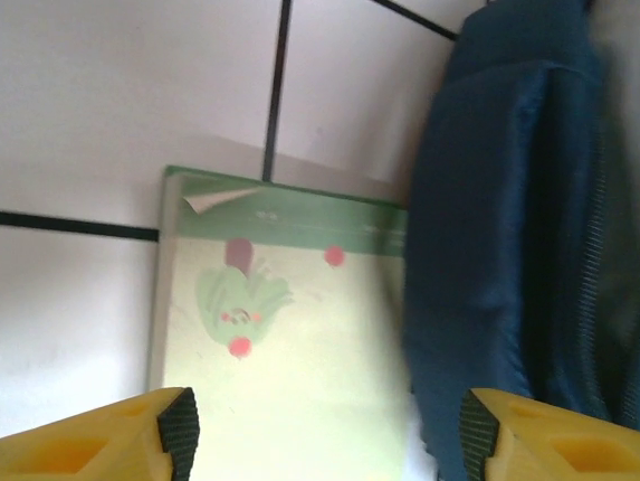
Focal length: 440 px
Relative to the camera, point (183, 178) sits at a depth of 5 inches.
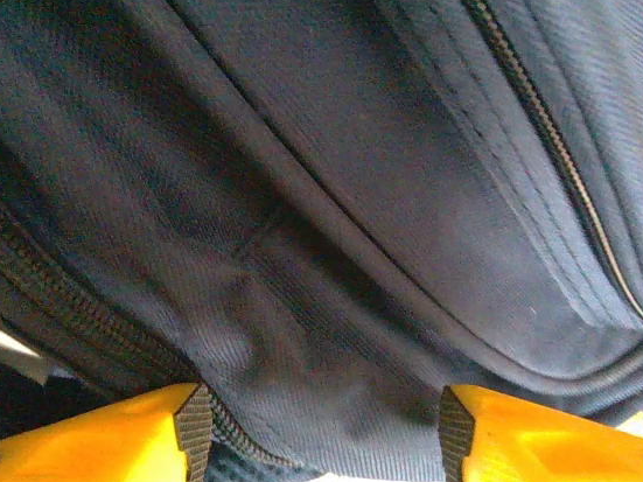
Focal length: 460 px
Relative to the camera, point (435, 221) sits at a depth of 4 inches.
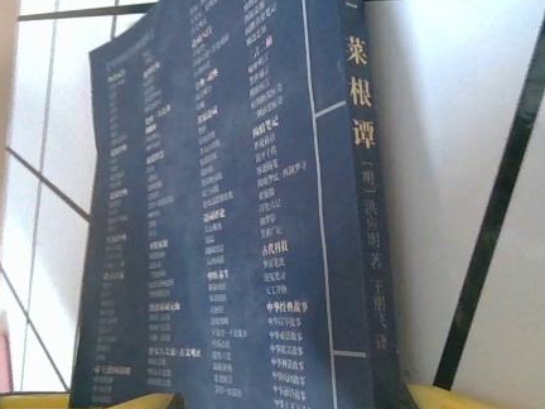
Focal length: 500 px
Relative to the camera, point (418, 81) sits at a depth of 4 inches.
